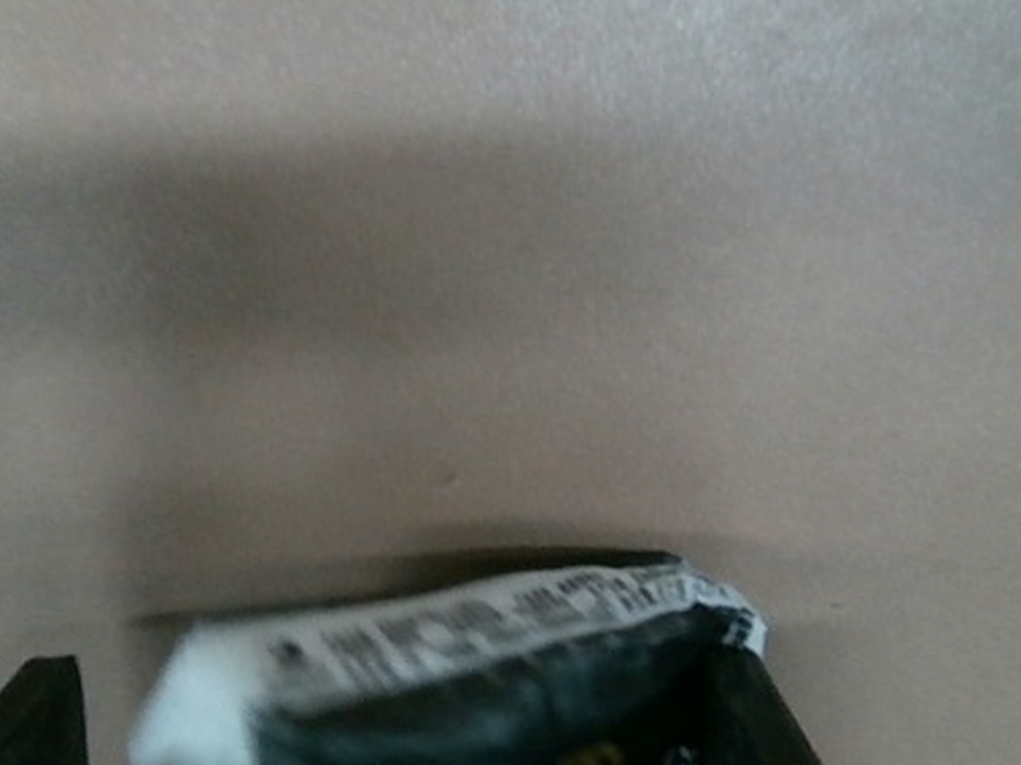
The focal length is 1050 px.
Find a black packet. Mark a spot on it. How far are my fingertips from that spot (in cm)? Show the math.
Where the fingertips would meet: at (393, 672), depth ~ 16.4 cm
Black packet: at (470, 758), depth ~ 12.6 cm
Forward = object depth - fingertip depth = 12.6 - 16.4 = -3.8 cm
Right of the fingertips ~ 1.2 cm
Down from the fingertips ~ -0.3 cm
Straight-line distance = sqrt(forward**2 + right**2 + down**2) = sqrt((-3.8)**2 + 1.2**2 + (-0.3)**2) = 4.0 cm
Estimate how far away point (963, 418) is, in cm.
14.0
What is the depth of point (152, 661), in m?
0.148
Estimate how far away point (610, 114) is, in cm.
13.3
